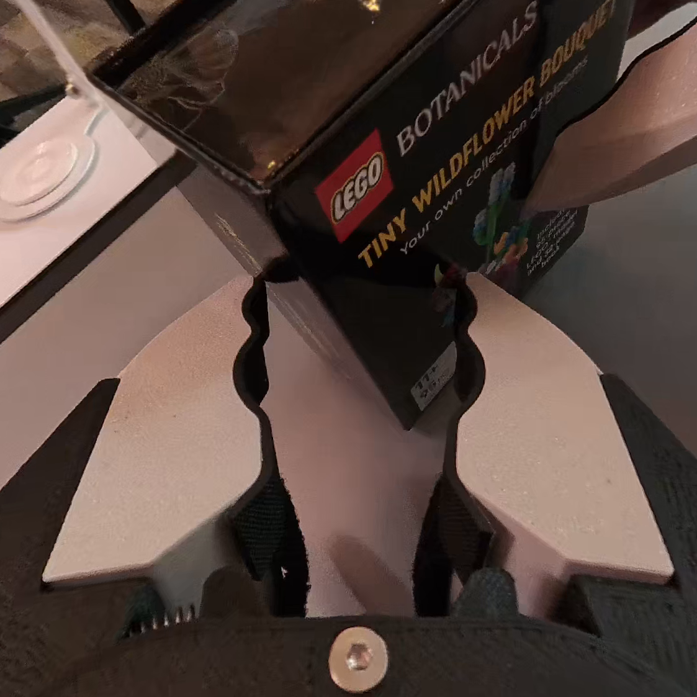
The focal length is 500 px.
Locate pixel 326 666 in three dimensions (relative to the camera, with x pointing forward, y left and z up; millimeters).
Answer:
(52, 2, -31)

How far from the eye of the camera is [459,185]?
0.111 m

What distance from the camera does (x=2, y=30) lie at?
251.6 cm

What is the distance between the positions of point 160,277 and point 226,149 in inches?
8.57

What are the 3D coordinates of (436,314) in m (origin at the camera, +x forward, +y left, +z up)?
(0.140, -0.025, 0.010)

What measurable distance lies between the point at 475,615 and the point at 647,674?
0.017 m

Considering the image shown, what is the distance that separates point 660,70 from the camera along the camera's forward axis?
0.342 feet

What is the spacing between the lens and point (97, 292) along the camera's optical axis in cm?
29.3

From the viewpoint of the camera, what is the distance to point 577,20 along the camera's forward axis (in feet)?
0.338

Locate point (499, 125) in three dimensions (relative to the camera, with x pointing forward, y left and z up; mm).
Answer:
(108, -34, 51)

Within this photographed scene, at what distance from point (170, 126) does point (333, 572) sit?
156mm

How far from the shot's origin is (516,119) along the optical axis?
0.364ft

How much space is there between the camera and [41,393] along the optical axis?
0.270m

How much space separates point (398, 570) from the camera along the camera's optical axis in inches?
7.03

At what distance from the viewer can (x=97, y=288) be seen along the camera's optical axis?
29.5 centimetres
